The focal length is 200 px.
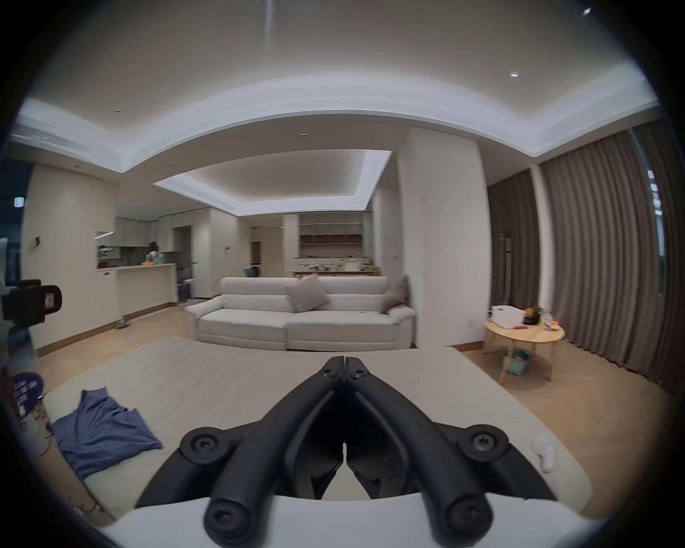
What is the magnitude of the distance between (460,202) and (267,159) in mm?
2907

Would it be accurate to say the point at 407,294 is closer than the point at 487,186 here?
Yes

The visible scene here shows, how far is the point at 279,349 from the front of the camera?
78.88 inches

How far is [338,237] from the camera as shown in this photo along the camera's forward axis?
547.0 centimetres

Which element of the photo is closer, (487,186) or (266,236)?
(487,186)

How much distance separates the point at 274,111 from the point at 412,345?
276.9cm

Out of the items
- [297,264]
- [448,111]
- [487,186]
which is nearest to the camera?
[448,111]

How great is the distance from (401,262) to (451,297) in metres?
2.073

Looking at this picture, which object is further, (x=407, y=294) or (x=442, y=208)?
(x=407, y=294)

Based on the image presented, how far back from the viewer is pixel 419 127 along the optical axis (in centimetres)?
165.3

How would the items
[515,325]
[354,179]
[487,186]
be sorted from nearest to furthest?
1. [515,325]
2. [487,186]
3. [354,179]

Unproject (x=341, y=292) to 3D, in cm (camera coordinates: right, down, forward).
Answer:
(-0.5, 23.5, 256.5)

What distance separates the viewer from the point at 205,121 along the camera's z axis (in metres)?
1.480

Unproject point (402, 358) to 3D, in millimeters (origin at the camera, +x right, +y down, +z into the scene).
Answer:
(322, 445, 990)

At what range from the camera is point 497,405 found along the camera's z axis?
0.487 metres

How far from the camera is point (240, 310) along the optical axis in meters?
2.416

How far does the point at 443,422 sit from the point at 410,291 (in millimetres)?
1714

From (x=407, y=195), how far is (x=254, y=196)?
4219mm

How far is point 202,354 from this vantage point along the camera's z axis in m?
0.933

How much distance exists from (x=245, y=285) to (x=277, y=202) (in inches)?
137.21

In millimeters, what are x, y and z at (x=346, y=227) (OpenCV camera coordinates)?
(134, -1284, 5434)

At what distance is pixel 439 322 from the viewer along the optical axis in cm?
180.9

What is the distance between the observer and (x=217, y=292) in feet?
15.479
